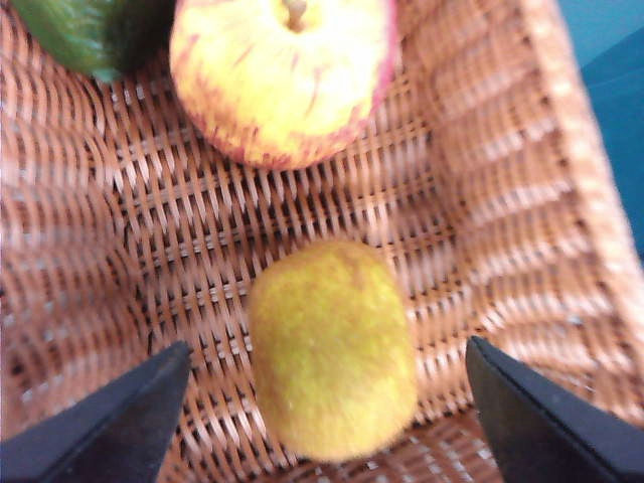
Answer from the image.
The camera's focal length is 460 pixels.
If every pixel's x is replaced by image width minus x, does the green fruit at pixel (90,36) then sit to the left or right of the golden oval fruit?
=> right
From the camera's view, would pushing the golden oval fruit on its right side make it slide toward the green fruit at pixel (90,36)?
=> yes
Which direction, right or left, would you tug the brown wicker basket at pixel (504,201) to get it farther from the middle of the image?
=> right
